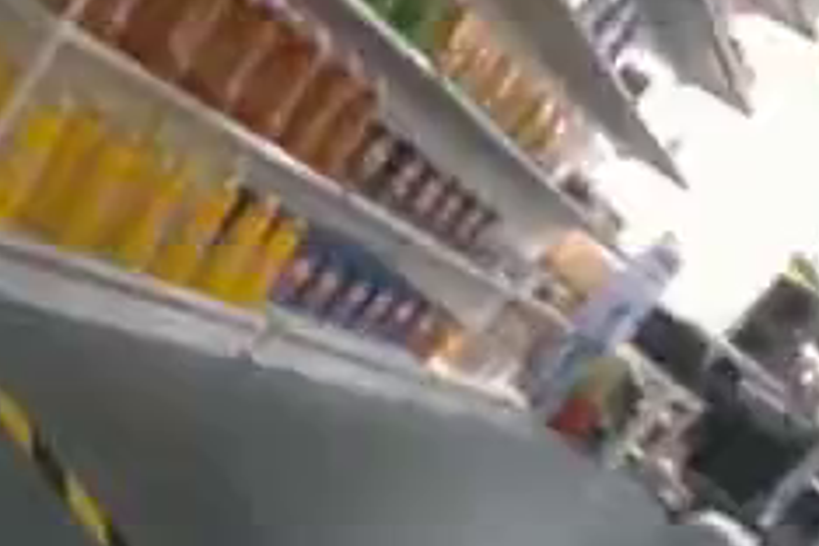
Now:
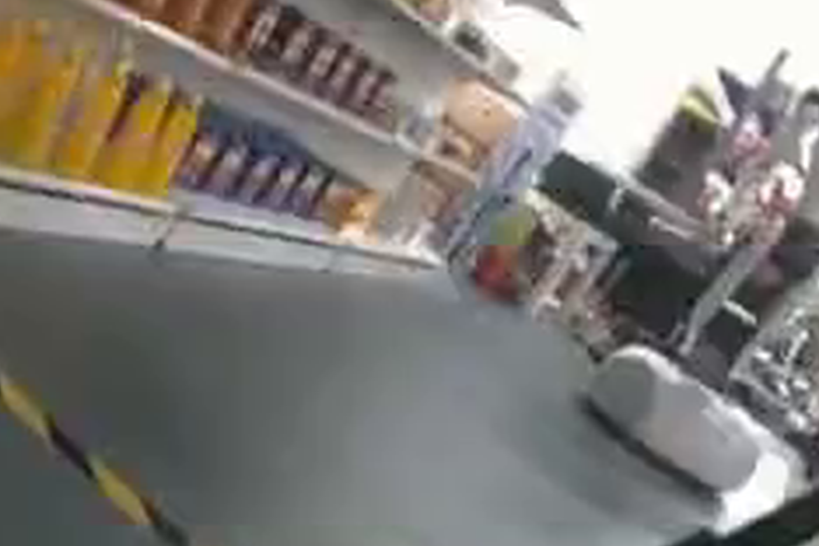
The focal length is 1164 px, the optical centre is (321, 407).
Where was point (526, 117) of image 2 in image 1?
[626, 270]
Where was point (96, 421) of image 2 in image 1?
[155, 531]
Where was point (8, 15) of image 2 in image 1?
[129, 123]
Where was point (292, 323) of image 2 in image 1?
[366, 449]
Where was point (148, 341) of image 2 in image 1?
[221, 453]
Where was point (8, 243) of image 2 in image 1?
[98, 339]
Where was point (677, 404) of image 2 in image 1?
out of view
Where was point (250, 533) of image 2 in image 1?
out of view
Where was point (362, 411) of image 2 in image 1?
out of view
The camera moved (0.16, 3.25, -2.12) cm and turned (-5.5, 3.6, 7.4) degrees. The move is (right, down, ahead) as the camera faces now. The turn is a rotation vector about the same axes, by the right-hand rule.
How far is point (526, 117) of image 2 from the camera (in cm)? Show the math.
Same point in image 1: (626, 270)
Lens distortion: small
Without the rotation = (626, 270) rotated by (5.5, -3.6, -7.4) degrees = (526, 124)
Shift in y = 124 − 117 = 7 px, too small to triangulate
Depth by eye ≈ 407.4 cm
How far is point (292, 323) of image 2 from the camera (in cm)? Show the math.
Same point in image 1: (366, 449)
Lens distortion: small
Without the rotation = (366, 449) rotated by (5.5, -3.6, -7.4) degrees = (291, 336)
Shift in y = 336 − 323 = 13 px
Pixels from centre = 336 − 407 = -71 px
Depth = (focal length × move down − pixels from centre × move ahead) ÷ shift = (1164 × 3.25 − (-71) × (-2.12)) ÷ 13 = (3783 − 150.52) ÷ 13 = 3632.48 ÷ 13 = 279.4 cm
